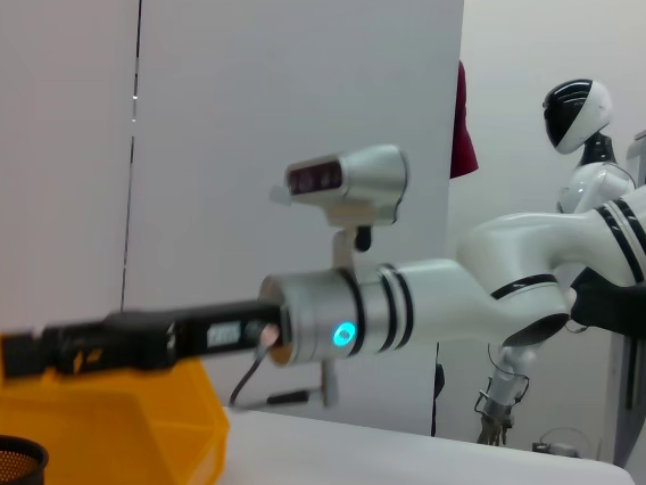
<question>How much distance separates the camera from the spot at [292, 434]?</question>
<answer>75.4 cm</answer>
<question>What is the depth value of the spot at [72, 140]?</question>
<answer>74.9 cm</answer>
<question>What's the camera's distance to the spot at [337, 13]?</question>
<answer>84.5 cm</answer>
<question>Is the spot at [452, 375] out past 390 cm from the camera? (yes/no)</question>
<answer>No</answer>
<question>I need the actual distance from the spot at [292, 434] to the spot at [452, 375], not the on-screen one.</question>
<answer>180.4 cm</answer>
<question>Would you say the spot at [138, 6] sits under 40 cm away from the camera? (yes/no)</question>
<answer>No</answer>
